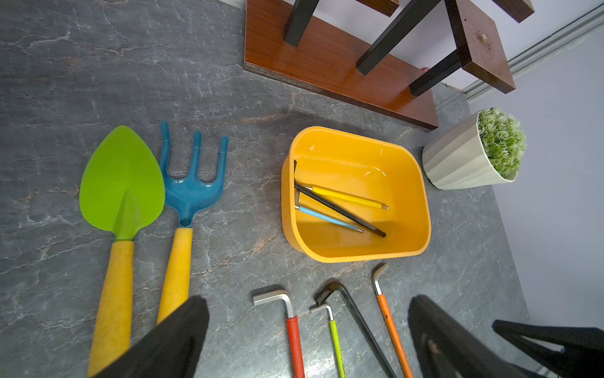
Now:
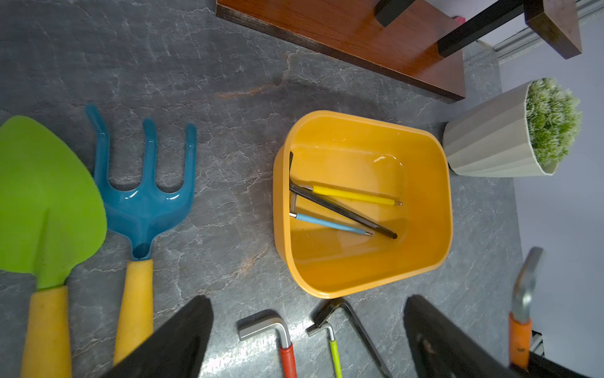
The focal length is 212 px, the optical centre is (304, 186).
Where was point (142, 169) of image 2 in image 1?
[189, 166]
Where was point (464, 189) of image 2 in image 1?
[447, 202]
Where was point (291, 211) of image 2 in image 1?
[296, 204]
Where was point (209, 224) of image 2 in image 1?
[233, 210]
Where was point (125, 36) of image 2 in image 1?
[185, 81]
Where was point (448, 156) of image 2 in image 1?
[428, 172]
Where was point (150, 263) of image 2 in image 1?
[191, 231]
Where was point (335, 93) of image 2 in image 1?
[328, 121]
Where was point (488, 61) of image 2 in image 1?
[458, 101]
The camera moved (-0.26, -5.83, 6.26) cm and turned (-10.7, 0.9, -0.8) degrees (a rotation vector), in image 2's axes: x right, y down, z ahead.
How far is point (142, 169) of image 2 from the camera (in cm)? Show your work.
In image 1: (189, 166)
Lens distortion: small
Corrected for the turn = (189, 166) rotated by (10.7, -0.9, 0.8) degrees = (181, 123)
Shift in y = 123 - 169 = -46 px
Pixels from centre = 123 - 186 = -63 px
Depth = (focal length * move down - pixels from centre * move ahead) / shift = (212 * (-5.83) - (-63) * 6.26) / (-46) = (-1235.96 - (-394.38)) / (-46) = -841.58 / (-46) = 18.3 cm
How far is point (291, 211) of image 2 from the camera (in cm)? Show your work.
In image 1: (296, 204)
Lens distortion: small
Corrected for the turn = (296, 204) rotated by (10.7, -0.9, 0.8) degrees = (293, 164)
Shift in y = 164 - 211 = -47 px
Pixels from centre = 164 - 186 = -22 px
Depth = (focal length * move down - pixels from centre * move ahead) / shift = (212 * (-5.83) - (-22) * 6.26) / (-47) = (-1235.96 - (-137.72)) / (-47) = -1098.24 / (-47) = 23.4 cm
